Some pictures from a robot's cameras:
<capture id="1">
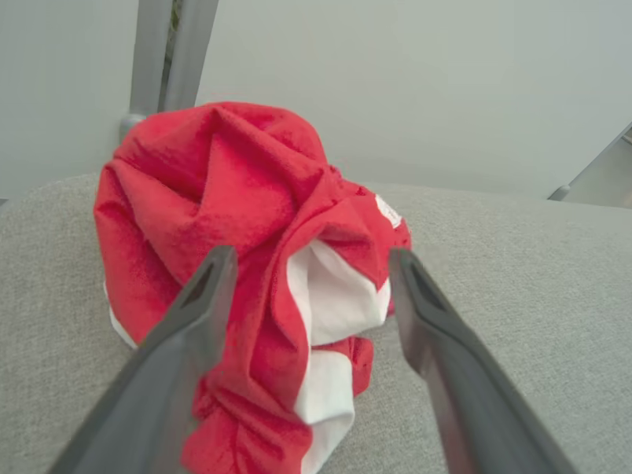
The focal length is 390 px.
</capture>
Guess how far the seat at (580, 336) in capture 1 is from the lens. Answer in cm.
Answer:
28.1
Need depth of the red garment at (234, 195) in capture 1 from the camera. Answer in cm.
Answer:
13.2
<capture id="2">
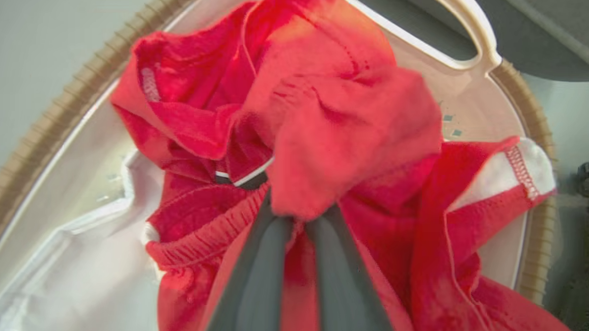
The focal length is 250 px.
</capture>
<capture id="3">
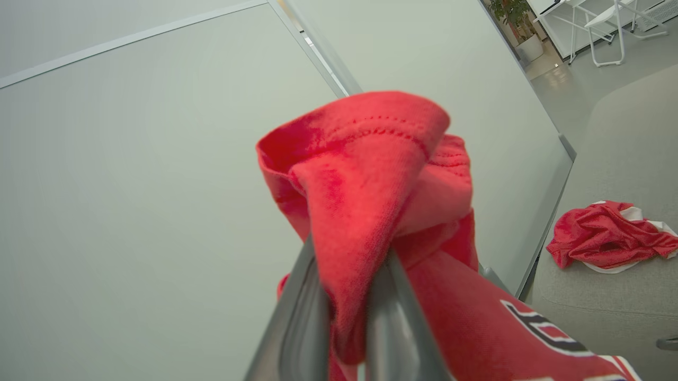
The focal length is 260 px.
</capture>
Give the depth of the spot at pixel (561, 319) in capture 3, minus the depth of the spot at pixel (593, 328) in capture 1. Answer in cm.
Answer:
14.2
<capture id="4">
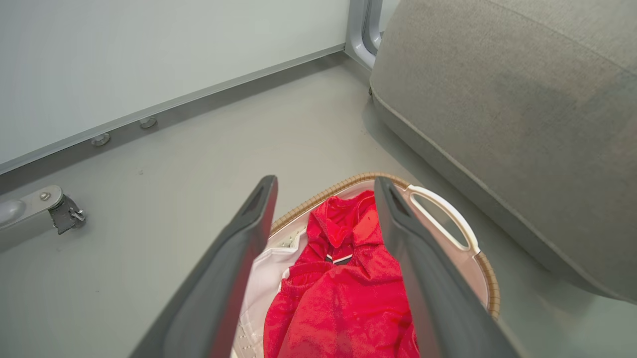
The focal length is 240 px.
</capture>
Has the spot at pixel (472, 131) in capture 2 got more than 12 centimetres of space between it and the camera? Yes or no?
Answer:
yes
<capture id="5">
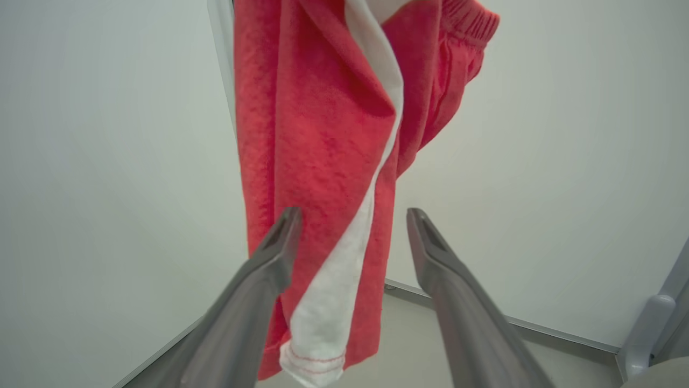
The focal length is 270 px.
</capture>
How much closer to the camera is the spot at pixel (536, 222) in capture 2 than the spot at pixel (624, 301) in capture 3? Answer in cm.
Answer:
25.7
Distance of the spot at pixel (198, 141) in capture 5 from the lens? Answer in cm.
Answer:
62.0
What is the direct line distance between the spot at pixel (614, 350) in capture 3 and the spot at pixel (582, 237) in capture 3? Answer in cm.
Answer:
18.7
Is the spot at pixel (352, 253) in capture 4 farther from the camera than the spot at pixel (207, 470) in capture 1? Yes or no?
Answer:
yes
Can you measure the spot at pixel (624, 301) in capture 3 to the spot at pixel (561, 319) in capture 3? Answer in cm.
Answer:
9.7
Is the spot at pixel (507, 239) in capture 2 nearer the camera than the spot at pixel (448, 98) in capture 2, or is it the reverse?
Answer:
spot at pixel (507, 239) in capture 2
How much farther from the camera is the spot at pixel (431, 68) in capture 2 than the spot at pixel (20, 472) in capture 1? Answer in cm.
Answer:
5.8
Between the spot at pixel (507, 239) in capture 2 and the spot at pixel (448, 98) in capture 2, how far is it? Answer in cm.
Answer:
10.7
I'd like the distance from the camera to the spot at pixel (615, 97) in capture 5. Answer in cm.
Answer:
40.8
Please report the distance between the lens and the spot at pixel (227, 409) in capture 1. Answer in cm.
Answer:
12.9
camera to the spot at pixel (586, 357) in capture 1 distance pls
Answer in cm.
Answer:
26.5
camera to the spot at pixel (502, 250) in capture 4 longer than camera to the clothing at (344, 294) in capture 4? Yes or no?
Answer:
yes
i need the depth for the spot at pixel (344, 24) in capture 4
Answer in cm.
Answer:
66.4
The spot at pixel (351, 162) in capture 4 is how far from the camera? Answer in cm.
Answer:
52.8
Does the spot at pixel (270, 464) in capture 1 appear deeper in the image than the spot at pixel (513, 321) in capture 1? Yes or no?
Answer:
no
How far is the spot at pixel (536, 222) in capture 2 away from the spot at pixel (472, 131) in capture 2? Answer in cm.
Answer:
8.0
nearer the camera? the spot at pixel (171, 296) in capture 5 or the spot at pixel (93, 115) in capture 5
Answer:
spot at pixel (93, 115) in capture 5
